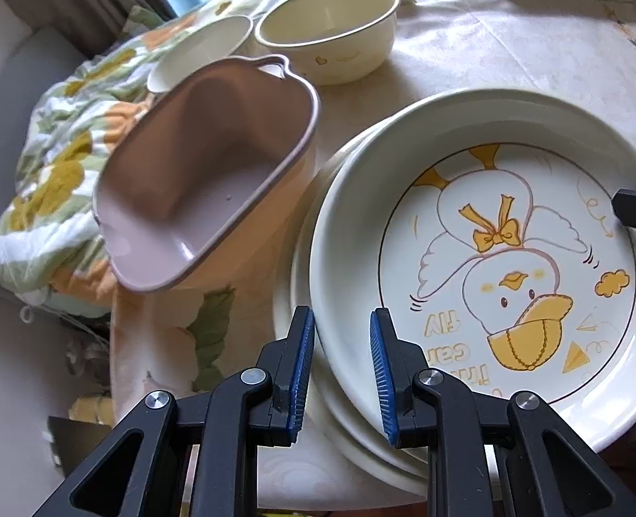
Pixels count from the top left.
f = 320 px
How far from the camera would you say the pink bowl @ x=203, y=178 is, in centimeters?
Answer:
23.6 cm.
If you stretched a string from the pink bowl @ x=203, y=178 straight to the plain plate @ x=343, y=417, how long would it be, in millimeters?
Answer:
203 mm.
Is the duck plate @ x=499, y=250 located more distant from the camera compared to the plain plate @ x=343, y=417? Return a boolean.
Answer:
True
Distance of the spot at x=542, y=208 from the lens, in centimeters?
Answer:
12.9 cm.
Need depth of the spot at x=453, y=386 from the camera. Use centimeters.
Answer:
7.1 cm.
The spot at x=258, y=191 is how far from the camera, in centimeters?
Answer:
13.1 cm.
